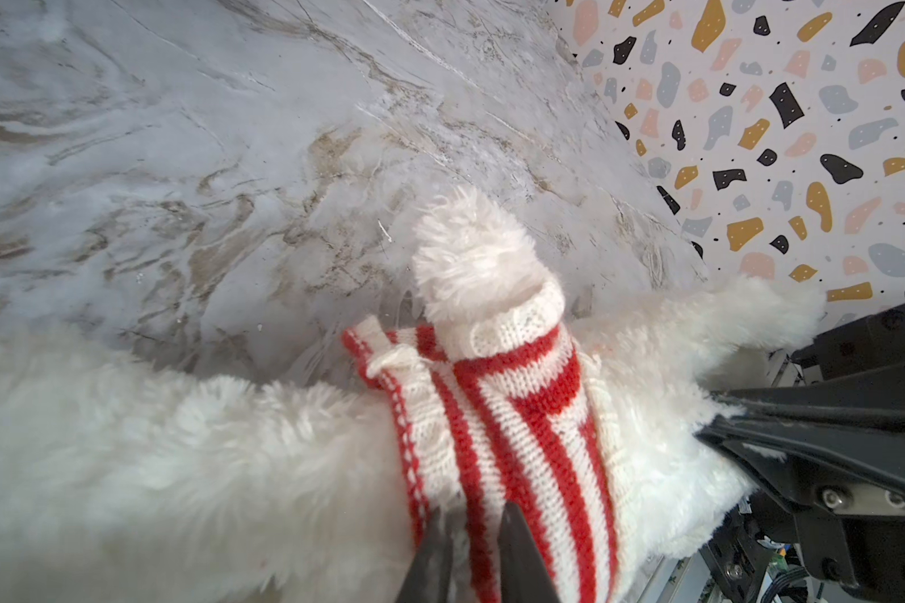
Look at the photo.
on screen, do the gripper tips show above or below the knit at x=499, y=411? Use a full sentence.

The gripper tips appear below the knit at x=499, y=411 in the shot.

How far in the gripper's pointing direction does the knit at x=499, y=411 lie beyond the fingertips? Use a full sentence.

Depth-wise, along the approach, the knit at x=499, y=411 lies in front of the fingers by 0.7in.

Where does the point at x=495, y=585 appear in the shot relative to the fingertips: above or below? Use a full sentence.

The point at x=495, y=585 appears below the fingertips in the shot.

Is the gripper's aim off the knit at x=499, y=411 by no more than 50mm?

Yes

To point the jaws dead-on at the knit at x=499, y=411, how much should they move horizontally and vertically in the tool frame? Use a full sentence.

To line the gripper up with the knit at x=499, y=411 in its own frame, it should move 0.3in right and 0.8in up.

